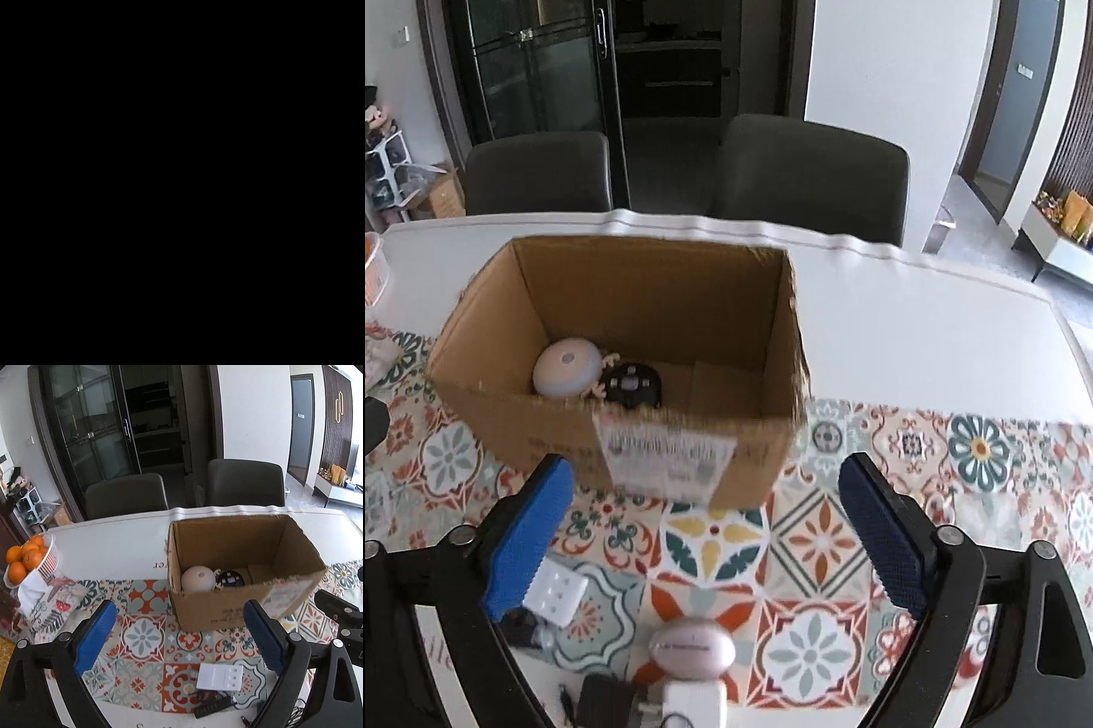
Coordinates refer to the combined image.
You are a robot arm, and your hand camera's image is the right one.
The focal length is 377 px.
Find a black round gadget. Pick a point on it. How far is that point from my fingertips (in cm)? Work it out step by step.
Where the fingertips would meet: at (708, 459), depth ~ 12.9 cm
Black round gadget: at (633, 385), depth ~ 33.0 cm
Ahead = object depth - fingertip depth = 33.0 - 12.9 = 20.1 cm
Right of the fingertips ~ -6.5 cm
Down from the fingertips ~ -1.0 cm
Distance = sqrt(ahead**2 + right**2 + down**2) = sqrt(20.1**2 + (-6.5)**2 + (-1.0)**2) = 21.1 cm
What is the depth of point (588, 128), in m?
1.336
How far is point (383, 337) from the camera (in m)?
0.373
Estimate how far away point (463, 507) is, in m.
0.283
